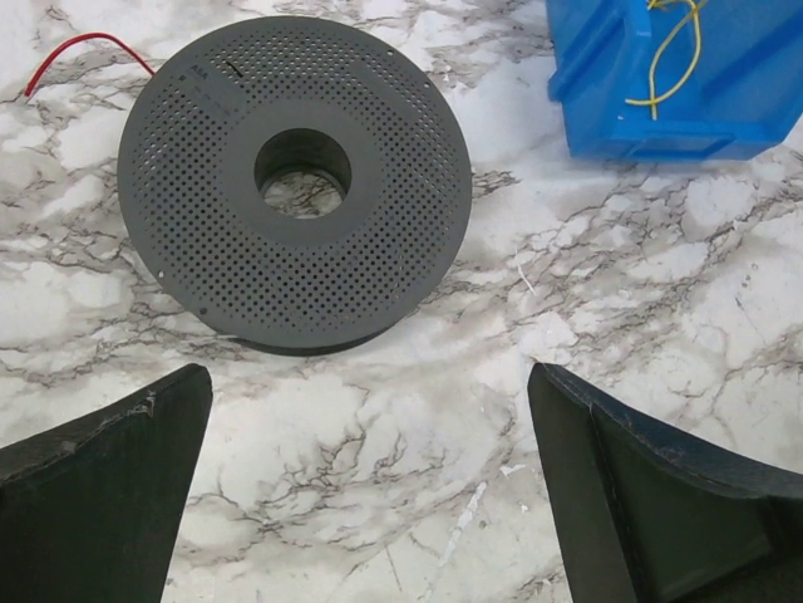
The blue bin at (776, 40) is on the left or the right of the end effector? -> right
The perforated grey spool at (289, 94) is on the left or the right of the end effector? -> left
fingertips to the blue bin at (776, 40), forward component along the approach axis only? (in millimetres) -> about 306 mm
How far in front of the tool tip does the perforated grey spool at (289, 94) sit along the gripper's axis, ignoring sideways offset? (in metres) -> about 0.216 m
